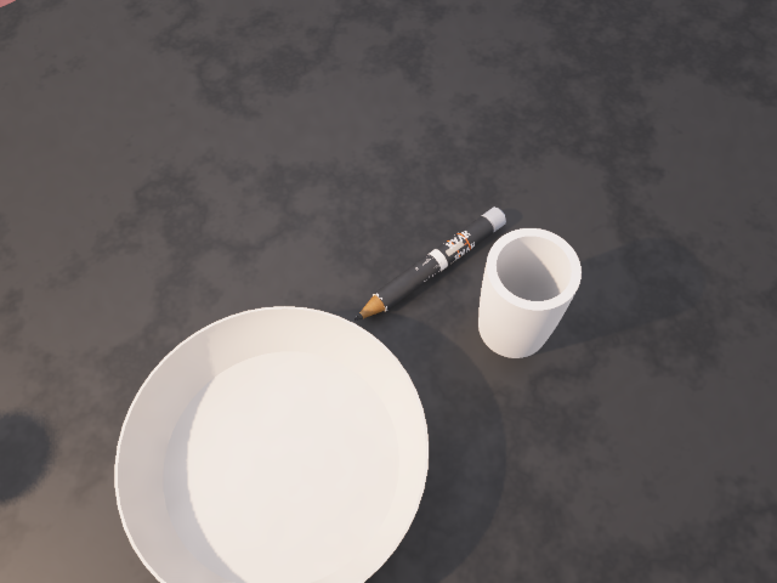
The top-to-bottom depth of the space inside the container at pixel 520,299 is 5.8 cm.
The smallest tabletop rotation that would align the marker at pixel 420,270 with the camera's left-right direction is 39°.
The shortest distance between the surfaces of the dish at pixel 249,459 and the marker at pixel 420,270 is 2.1 cm.
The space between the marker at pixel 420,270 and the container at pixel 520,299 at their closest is 2.7 cm.
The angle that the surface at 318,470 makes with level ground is 0°.
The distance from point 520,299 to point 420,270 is 7.6 cm.
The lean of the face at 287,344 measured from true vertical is 33°.
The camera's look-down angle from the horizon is 63°.
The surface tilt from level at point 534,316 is 90°.
